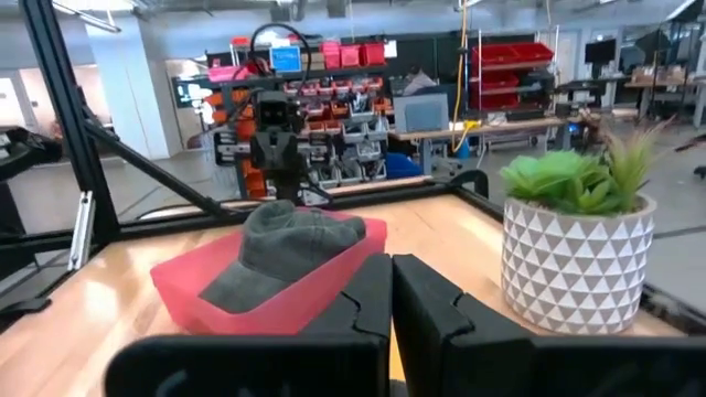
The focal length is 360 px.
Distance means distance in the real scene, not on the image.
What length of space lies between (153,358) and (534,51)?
4926mm

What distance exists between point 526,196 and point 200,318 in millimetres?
351

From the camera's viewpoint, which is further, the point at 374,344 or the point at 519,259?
the point at 519,259

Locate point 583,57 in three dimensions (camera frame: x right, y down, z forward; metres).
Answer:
(3.048, -1.947, 4.788)

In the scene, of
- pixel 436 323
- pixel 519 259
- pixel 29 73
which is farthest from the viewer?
pixel 29 73

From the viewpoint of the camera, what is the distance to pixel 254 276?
406 mm

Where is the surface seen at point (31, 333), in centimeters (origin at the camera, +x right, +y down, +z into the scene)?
(-39.0, 15.7, 42.7)

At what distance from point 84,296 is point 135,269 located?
80 millimetres

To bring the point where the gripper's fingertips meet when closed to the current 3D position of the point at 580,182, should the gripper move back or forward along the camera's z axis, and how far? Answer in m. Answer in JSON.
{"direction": "forward", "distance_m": 0.214}

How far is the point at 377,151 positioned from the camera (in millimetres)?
2357

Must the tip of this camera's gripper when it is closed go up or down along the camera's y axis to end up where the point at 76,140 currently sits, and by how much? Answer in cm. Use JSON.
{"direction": "up", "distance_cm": 12.9}

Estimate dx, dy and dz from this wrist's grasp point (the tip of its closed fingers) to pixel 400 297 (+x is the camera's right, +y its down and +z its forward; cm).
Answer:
(0.0, 0.5, -2.1)

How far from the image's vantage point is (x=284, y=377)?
0.037m

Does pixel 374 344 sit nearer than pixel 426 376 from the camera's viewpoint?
Yes

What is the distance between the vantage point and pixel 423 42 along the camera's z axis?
12.775ft

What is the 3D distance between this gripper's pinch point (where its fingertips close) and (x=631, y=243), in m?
0.298

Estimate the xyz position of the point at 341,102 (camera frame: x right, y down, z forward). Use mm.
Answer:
(-97, -638, 2285)

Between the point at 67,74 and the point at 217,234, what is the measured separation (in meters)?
0.375

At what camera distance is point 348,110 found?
90.06 inches

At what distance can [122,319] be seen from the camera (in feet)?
1.441

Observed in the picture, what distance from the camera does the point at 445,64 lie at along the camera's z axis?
3956mm

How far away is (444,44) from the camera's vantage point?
3.915m

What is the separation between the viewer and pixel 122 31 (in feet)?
15.035

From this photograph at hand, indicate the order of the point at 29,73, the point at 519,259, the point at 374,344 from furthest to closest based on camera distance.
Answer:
1. the point at 29,73
2. the point at 519,259
3. the point at 374,344

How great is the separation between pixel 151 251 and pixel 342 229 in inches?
16.02

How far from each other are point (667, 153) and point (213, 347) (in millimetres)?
5364
